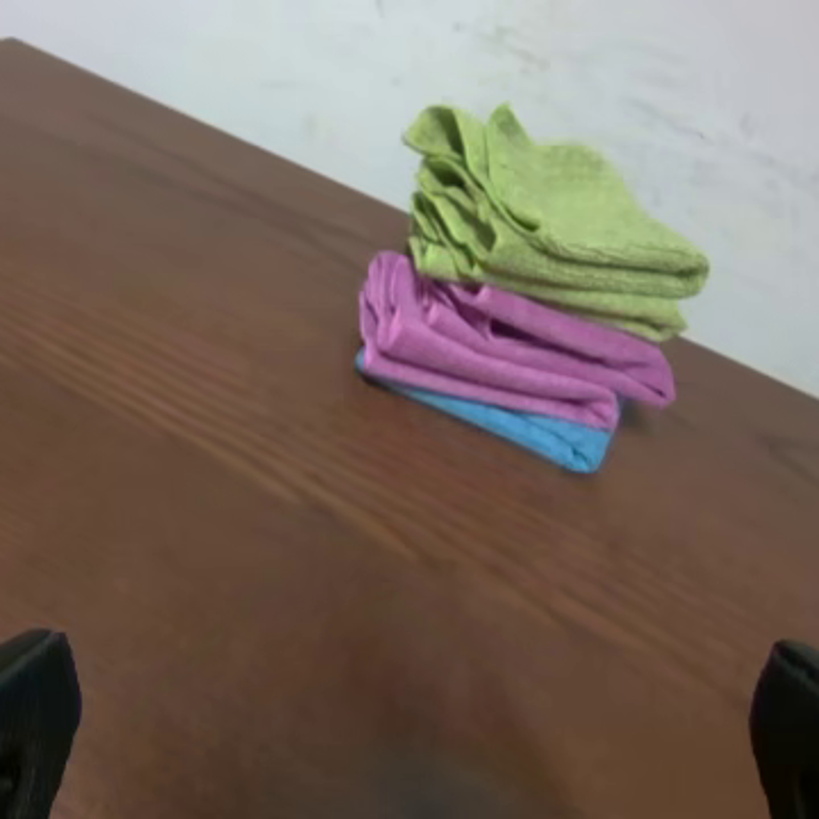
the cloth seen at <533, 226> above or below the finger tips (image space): Above.
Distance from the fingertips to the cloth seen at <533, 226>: 31.2 cm.
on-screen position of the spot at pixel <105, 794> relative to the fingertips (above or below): Below.
